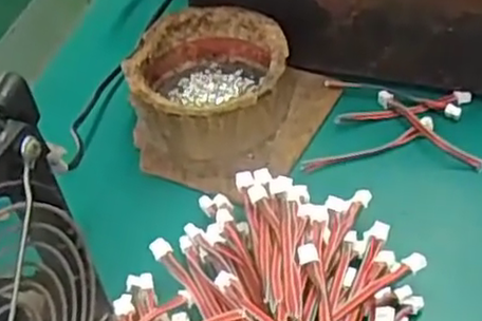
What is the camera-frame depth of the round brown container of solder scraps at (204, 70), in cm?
38.4
